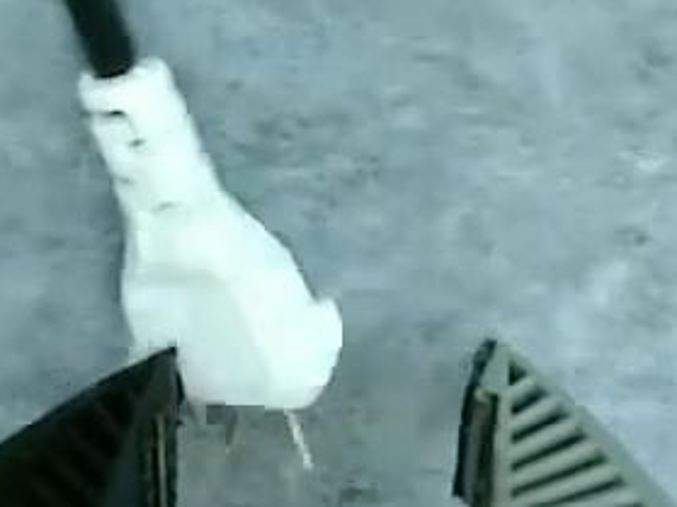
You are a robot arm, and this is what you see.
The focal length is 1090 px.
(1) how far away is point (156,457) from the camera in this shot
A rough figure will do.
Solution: 12 centimetres
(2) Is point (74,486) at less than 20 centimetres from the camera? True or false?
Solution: true
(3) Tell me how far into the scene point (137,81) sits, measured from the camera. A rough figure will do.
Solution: 11 centimetres
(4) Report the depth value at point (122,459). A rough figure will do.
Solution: 11 centimetres
